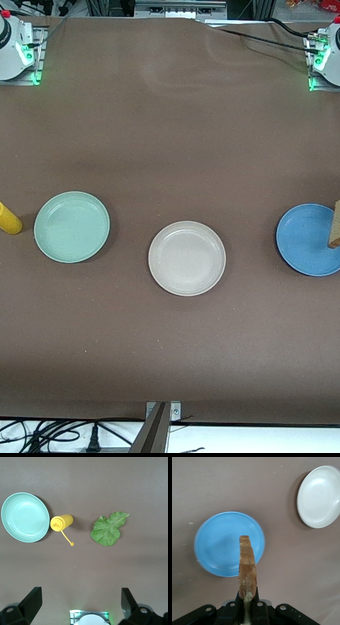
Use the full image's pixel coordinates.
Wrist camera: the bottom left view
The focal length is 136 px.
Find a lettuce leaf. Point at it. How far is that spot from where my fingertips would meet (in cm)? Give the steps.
Where the fingertips would meet: at (83, 590), depth ≈ 16.4 cm
Lettuce leaf: at (108, 529), depth ≈ 54.3 cm
Forward = object depth - fingertip depth = 54.3 - 16.4 = 37.9 cm
Right of the fingertips ≈ 7.6 cm
Down from the fingertips ≈ -11.0 cm
Distance = √(forward² + right² + down²) = √(37.9² + 7.6² + (-11.0)²) = 40.2 cm
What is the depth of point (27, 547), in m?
0.599
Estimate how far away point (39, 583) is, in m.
0.648
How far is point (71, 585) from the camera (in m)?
0.641
